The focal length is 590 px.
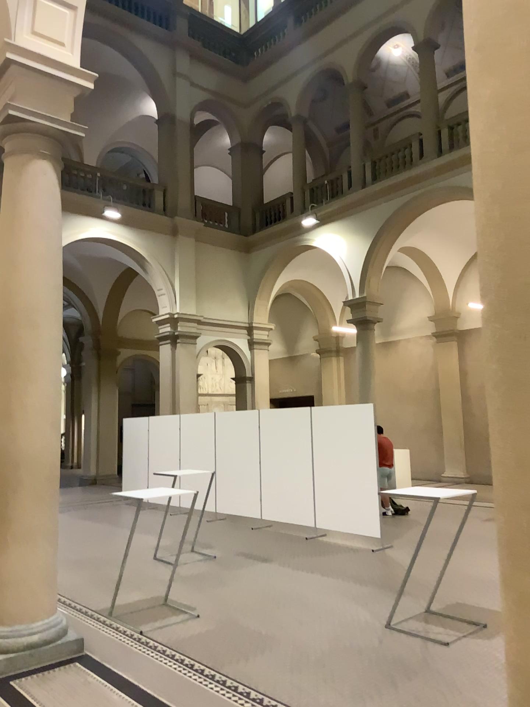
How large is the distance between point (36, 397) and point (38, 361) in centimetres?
28

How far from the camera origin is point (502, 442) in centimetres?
146

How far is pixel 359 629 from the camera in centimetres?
469

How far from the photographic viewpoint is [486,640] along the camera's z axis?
4410mm

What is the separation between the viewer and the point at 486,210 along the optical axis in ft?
5.17

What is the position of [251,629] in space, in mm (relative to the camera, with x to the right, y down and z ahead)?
(-101, 2263, 4684)

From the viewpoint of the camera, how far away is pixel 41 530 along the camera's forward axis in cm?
450

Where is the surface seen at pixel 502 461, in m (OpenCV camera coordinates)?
(0.59, 0.29, 1.46)

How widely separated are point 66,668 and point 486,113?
4267 mm

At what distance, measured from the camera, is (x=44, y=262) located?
4.80 m

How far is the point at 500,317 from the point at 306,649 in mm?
3680

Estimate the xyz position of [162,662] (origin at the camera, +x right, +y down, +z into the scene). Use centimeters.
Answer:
(-71, 221, 410)

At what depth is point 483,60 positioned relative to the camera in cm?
160

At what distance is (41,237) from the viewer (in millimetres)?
4809

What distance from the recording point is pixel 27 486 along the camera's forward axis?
4.45 metres
